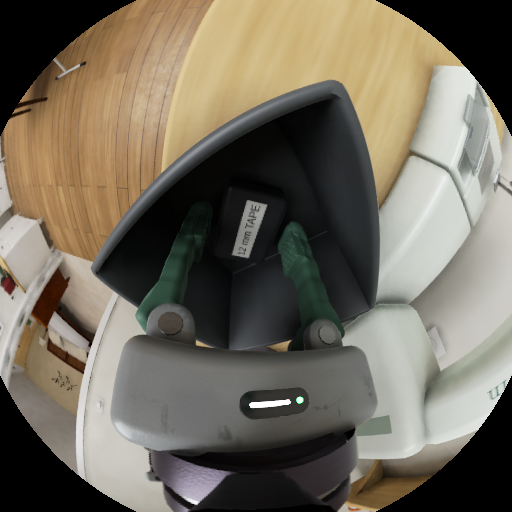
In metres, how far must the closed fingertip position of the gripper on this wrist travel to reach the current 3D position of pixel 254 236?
0.011

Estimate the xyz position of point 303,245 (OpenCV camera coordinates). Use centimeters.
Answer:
(3.4, -0.7, 11.8)

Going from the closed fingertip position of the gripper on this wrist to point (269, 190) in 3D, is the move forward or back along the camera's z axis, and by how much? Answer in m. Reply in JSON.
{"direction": "back", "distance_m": 0.021}

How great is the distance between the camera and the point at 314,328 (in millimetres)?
67

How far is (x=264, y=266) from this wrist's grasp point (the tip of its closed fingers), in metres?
0.062

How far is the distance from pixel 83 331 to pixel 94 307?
9.931 feet

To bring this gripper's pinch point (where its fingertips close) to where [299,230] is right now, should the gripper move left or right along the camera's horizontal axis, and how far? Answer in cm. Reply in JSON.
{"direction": "right", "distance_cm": 4.0}

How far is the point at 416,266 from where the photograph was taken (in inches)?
5.26

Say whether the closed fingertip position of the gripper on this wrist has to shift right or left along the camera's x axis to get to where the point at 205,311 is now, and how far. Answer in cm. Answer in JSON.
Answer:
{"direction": "left", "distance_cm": 3.5}

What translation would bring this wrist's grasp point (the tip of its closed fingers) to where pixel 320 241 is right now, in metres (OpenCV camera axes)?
(0.072, 0.008, 0.029)

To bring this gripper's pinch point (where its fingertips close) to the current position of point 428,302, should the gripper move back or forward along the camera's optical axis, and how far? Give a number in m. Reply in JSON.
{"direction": "forward", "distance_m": 0.140}

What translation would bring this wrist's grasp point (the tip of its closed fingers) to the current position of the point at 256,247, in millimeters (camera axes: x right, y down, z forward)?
(7, 16, 3)

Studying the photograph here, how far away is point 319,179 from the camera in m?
0.094

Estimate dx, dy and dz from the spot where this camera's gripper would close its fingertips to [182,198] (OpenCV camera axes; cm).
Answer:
(-5.9, -2.9, 0.2)

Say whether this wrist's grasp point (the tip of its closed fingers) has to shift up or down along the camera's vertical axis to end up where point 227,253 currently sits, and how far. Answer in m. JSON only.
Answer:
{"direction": "down", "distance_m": 0.020}

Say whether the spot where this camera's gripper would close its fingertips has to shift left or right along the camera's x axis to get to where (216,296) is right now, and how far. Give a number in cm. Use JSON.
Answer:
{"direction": "left", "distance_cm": 3.1}

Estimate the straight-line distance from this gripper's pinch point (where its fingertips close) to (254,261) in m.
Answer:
0.031

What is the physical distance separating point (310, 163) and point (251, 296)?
0.127 metres

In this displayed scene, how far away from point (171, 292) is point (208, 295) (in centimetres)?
8.5

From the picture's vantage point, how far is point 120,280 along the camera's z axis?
7.5 centimetres
